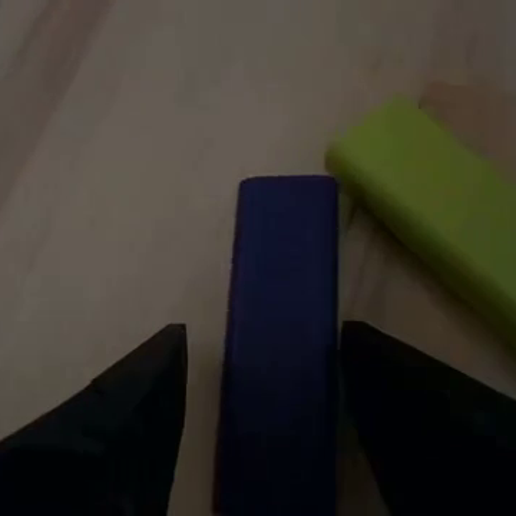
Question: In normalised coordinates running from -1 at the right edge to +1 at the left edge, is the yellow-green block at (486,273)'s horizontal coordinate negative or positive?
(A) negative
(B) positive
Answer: A

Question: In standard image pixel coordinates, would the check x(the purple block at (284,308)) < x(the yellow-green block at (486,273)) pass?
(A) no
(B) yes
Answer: B

